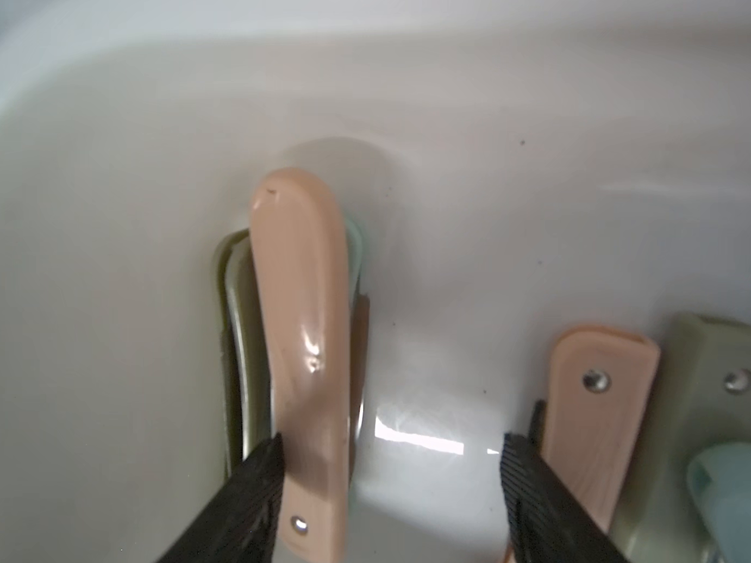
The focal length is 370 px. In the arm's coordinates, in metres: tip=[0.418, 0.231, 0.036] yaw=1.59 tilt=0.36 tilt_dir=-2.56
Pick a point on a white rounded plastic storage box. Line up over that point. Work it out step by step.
White rounded plastic storage box: at (598, 126)
Where the gripper would land: (404, 423)
Gap right in the picture ~ 0.046 m
Gap up in the picture ~ 0.078 m
Picture right, in the arm's axes = (cos(yaw), sin(yaw)) = (cos(1.59), sin(1.59)) = (-0.019, 1.000)
Picture up, in the arm's axes = (-sin(yaw), cos(yaw)) = (-1.000, -0.019)
Move = gap right * picture right + gap up * picture up = 0.046 * (-0.019, 1.000) + 0.078 * (-1.000, -0.019) = (-0.079, 0.045) m
Goal = tip + move = (0.418, 0.231) + (-0.079, 0.045) = (0.339, 0.276) m
Length of the move = sqrt((-0.079)**2 + 0.045**2) = 0.091 m
Lined up before the move (within 0.02 m)? 0.091 >= 0.02, so no
